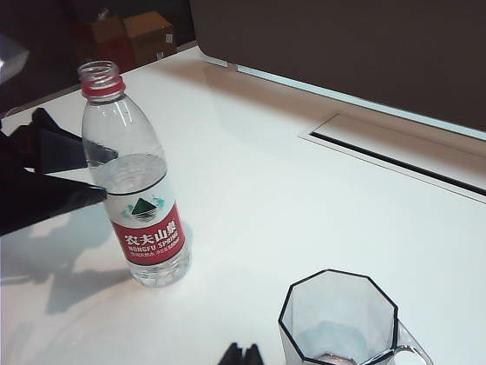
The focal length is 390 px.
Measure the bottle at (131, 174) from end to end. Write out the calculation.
Physical size ≈ 22.5 cm
Edge pixels: (92, 63), (169, 283)
Size in pixels = √((169 - 92)² + (283 - 63)²) = 233 px
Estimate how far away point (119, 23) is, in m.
2.585
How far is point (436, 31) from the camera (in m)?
0.562
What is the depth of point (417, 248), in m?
0.452
